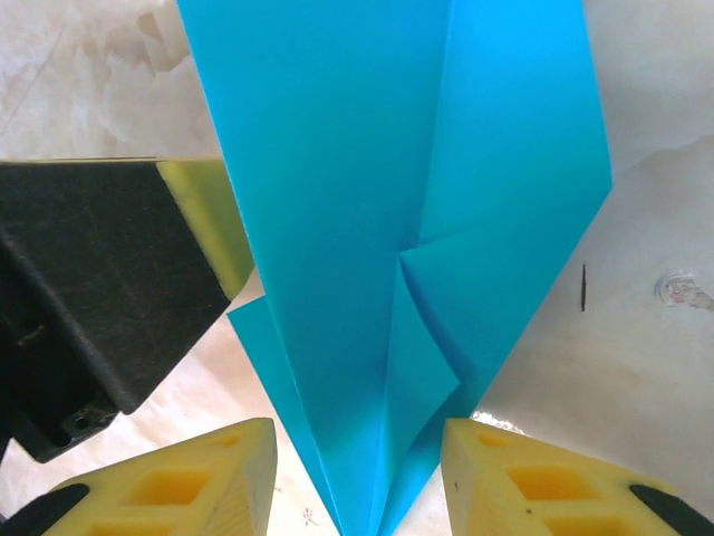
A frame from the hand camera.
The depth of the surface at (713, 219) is 8.2 cm.
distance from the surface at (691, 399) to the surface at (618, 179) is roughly 4.7 cm
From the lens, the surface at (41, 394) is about 8.8 cm away.
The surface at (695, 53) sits 8.0 cm from the camera.
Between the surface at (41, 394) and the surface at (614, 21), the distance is 13.7 cm.
